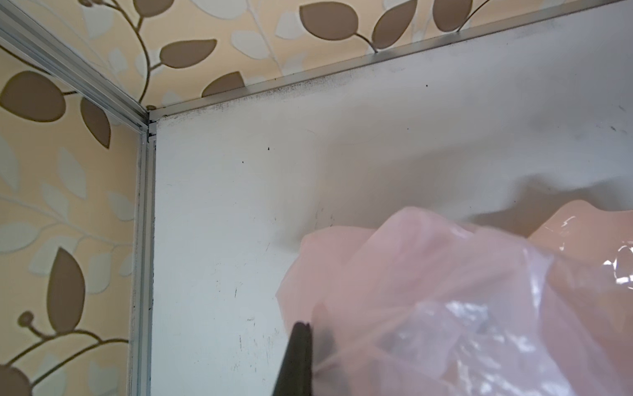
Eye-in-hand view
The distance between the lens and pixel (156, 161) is fifty-four centimetres.
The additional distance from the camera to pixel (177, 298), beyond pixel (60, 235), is seven centimetres.
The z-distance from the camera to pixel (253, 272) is forty-six centimetres.
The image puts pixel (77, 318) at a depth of forty-one centimetres.
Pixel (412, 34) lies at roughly fifty-two centimetres from the camera.
